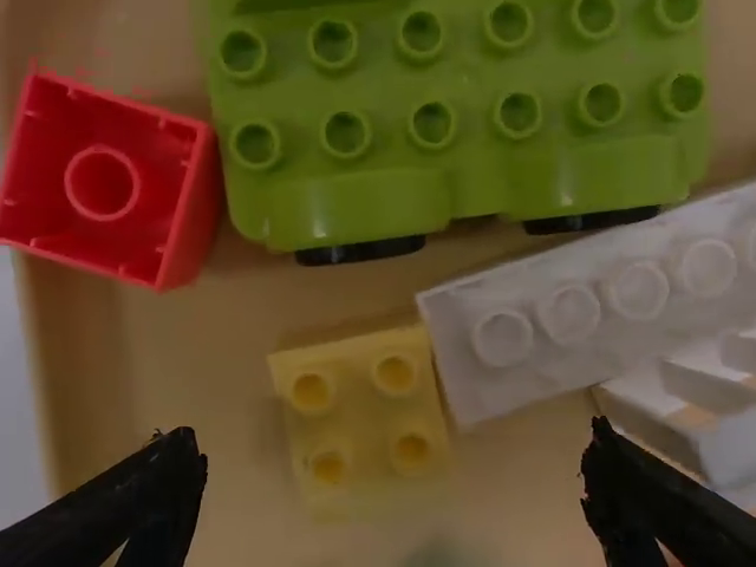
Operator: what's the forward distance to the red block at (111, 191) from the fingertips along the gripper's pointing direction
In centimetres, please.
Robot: 2.2cm
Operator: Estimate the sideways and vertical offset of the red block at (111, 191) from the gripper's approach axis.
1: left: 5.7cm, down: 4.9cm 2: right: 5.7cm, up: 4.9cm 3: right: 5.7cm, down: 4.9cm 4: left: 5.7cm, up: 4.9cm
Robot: 4
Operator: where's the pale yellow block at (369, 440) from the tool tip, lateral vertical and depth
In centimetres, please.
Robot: left: 0.4cm, up: 0.4cm, forward: 0.0cm
